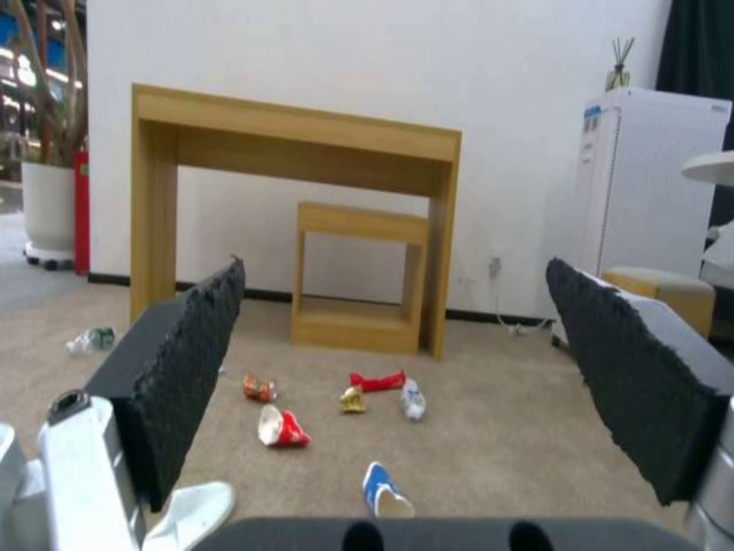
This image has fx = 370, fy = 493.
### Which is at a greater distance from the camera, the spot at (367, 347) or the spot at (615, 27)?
spot at (615, 27)

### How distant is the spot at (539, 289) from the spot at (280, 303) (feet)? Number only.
5.2

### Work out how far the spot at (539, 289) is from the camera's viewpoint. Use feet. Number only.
7.6

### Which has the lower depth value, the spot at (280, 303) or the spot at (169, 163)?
spot at (169, 163)

